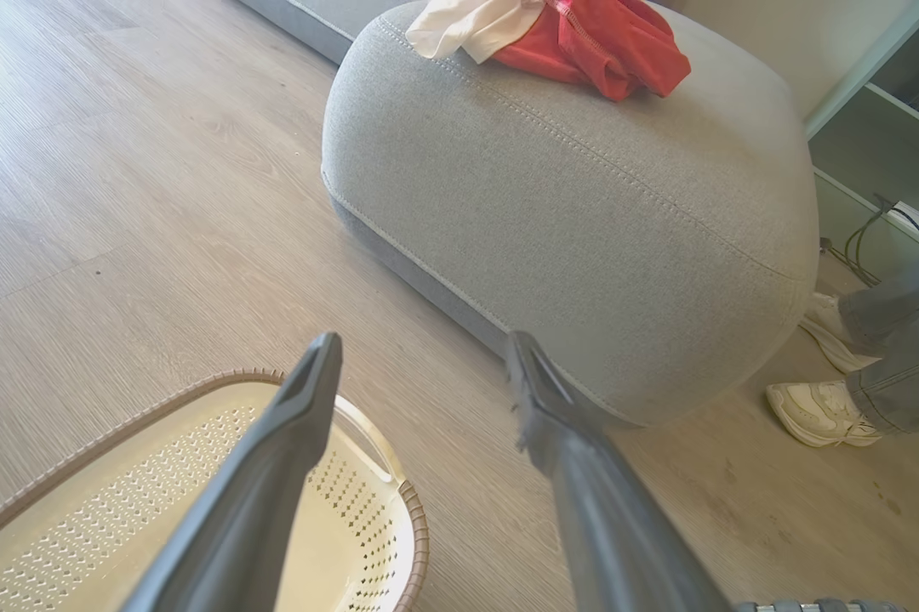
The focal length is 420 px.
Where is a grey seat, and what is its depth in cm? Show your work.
Position in the image: (575, 213)
Edges: (349, 50), (806, 304)
Apparent span = √((806 − 349)² + (304 − 50)²) = 523 px
Actual span ≈ 53.0 cm
Depth = focal length × actual span ÷ apparent span = 420 × 53.0 ÷ 523 = 42.6 cm
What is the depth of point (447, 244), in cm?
49.8
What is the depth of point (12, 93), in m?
0.677
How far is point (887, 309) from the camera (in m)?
0.800
